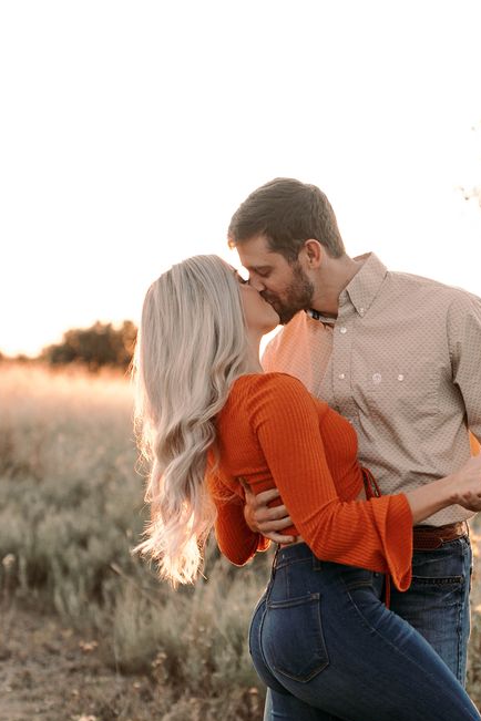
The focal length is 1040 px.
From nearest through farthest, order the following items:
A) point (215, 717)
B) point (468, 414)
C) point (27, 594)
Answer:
point (468, 414) < point (215, 717) < point (27, 594)

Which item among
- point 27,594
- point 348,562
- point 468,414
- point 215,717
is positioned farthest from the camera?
point 27,594

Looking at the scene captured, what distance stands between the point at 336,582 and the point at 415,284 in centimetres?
86

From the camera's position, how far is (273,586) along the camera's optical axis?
242 centimetres

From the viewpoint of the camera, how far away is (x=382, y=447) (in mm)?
2661

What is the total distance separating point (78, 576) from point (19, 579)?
0.58m

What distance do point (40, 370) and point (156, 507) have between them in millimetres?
15158

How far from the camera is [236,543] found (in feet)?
8.91

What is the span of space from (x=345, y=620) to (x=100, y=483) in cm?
703

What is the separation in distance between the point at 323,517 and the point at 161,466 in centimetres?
44

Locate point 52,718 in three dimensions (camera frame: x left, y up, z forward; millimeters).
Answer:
(898, -1707, 4841)

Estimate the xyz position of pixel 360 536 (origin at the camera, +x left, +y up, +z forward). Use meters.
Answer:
(-0.26, -0.38, 2.23)

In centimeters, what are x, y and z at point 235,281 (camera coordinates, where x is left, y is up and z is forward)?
(1, 19, 251)

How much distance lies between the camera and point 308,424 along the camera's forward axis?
2.27 metres

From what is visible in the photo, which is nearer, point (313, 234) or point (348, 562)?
point (348, 562)

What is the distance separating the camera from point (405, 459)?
8.66 feet

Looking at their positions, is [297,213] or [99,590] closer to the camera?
[297,213]

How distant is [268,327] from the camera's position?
102 inches

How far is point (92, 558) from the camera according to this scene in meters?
7.09

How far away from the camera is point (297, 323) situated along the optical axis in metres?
3.00

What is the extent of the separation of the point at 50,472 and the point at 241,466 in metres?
7.74

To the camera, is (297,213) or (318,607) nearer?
(318,607)

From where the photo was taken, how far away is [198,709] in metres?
4.70
